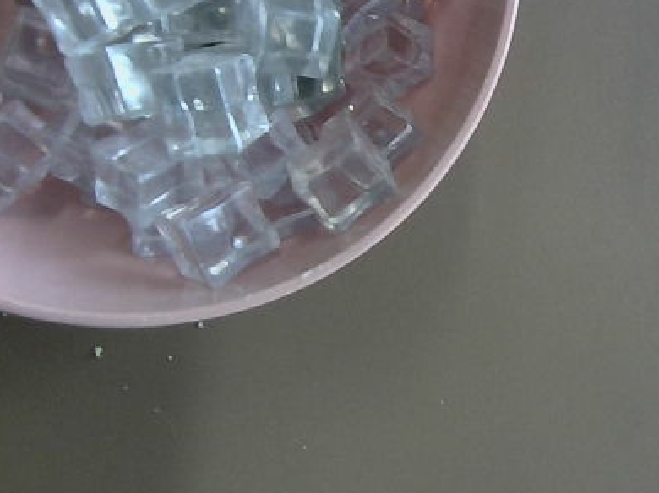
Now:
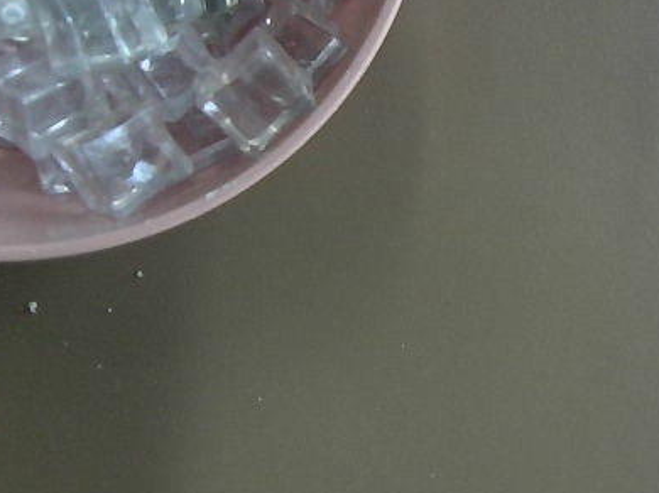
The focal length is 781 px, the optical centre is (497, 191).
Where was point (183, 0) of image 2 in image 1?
[278, 88]
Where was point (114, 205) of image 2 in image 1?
[209, 272]
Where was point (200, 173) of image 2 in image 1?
[283, 243]
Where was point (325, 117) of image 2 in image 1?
[412, 208]
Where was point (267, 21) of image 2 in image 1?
[350, 107]
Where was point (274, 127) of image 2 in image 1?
[355, 207]
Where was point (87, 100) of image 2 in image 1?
[185, 174]
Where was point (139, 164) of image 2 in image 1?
[234, 238]
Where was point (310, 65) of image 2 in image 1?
[386, 149]
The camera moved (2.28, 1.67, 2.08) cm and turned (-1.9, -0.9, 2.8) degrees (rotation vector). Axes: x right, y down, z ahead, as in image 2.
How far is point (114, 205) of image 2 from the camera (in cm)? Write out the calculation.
Same point in image 1: (209, 272)
Lens distortion: small
With the camera's turn undone = (209, 272) rotated by (1.9, 0.9, -2.8) degrees = (227, 259)
Parallax in x = 227 - 114 = 113 px
Pixels from centre = 227 - 497 = -270 px
Depth = (focal length * move right - pixels from centre * move ahead) / parallax = (781 * 2.28 - (-270) * 2.08) / 113 = (1780.68 - (-561.6)) / 113 = 2342.28 / 113 = 20.7 cm
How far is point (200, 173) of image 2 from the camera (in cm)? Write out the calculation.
Same point in image 1: (283, 243)
Lens distortion: small
With the camera's turn undone = (283, 243) rotated by (1.9, 0.9, -2.8) degrees = (299, 227)
Parallax in x = 299 - 200 = 99 px
Pixels from centre = 299 - 497 = -198 px
Depth = (focal length * move right - pixels from centre * move ahead) / parallax = (781 * 2.28 - (-198) * 2.08) / 99 = (1780.68 - (-411.84)) / 99 = 2192.52 / 99 = 22.1 cm
